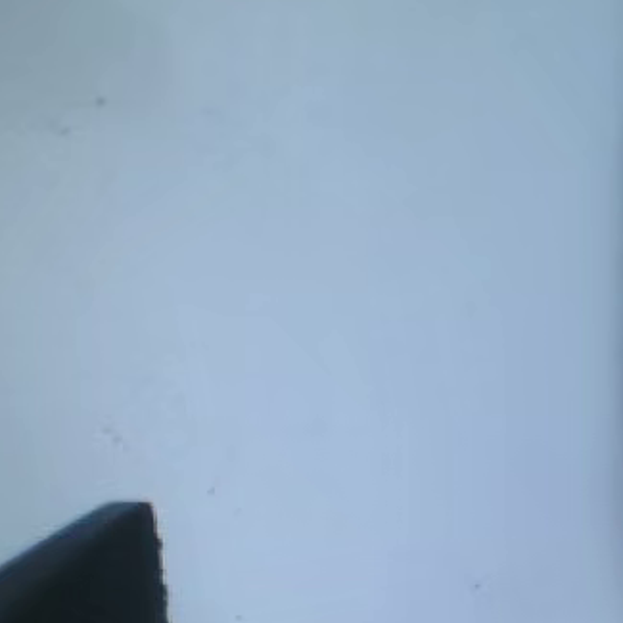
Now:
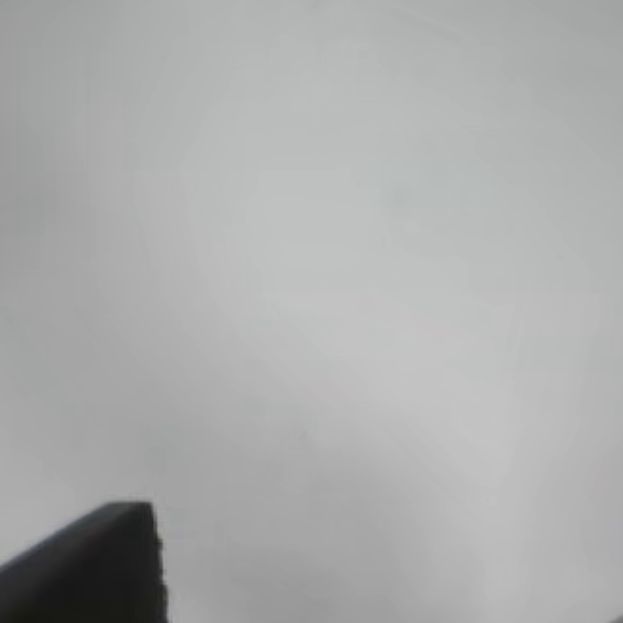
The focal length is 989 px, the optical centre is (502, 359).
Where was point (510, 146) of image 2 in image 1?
out of view
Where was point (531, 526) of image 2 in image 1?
out of view
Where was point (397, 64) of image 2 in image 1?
[310, 579]
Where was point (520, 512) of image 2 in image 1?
out of view
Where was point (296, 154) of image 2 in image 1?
out of view
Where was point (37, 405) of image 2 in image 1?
out of view
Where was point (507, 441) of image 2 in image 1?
out of view
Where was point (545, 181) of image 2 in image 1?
out of view
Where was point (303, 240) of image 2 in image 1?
out of view
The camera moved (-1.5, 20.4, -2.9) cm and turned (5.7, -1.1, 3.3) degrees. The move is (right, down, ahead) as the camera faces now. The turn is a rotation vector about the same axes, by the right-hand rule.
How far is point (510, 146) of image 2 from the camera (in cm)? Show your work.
In image 1: out of view, so can't triangulate
Depth by eye ≈ 34.0 cm
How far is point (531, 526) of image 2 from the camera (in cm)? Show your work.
In image 1: out of view, so can't triangulate
Depth by eye ≈ 35.7 cm
